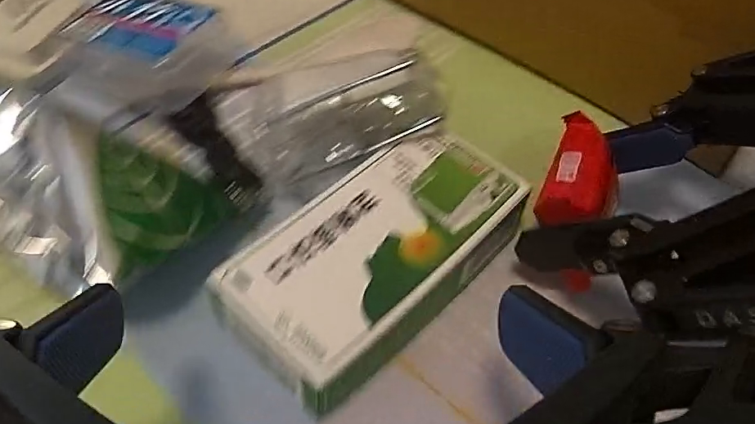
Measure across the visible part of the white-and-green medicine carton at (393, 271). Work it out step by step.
True span ≈ 5.7 cm
Edges: (322, 195), (434, 316)
Span in the image = √((434 - 322)² + (316 - 195)²) = 165 px
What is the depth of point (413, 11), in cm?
35.1
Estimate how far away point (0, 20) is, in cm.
29.7
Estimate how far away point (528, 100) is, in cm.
29.3
